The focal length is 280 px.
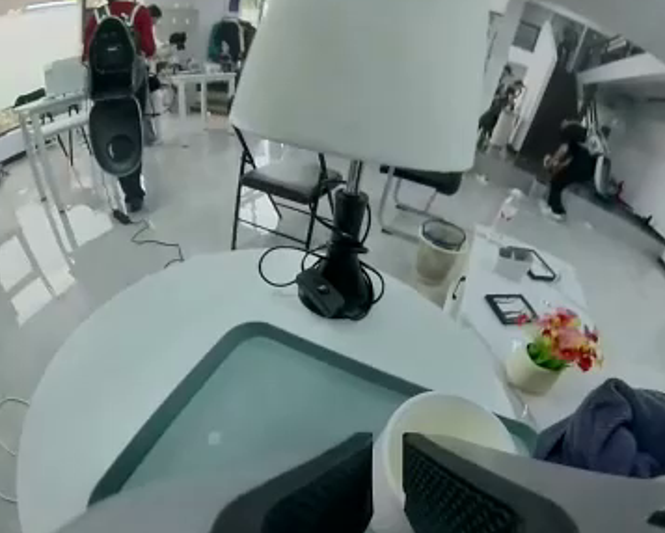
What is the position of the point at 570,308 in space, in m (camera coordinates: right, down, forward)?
(0.806, 0.129, 0.747)

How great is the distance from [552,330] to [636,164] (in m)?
5.72

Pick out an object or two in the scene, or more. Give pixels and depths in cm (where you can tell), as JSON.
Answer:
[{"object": "cloth", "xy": [639, 429]}, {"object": "mug", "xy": [447, 425], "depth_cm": 15.2}]

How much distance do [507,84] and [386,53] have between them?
16.933ft

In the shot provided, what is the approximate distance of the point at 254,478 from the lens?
0.18 metres

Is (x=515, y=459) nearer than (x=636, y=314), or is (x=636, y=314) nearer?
(x=515, y=459)

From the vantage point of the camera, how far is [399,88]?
15.1cm

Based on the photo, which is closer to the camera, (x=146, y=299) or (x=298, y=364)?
(x=298, y=364)

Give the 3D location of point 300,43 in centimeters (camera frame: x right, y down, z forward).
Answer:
(-2.4, -13.4, 15.2)

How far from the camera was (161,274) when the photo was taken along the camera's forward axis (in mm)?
351

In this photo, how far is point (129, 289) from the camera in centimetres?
32.4

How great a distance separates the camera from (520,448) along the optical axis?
20.3 cm

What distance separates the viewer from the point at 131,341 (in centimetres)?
26.5

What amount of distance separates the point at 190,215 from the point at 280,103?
6.410 ft

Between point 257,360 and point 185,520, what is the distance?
0.15 metres

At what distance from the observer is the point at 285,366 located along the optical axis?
268 mm

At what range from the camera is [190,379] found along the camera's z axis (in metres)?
0.23

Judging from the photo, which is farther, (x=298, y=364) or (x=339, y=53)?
(x=298, y=364)
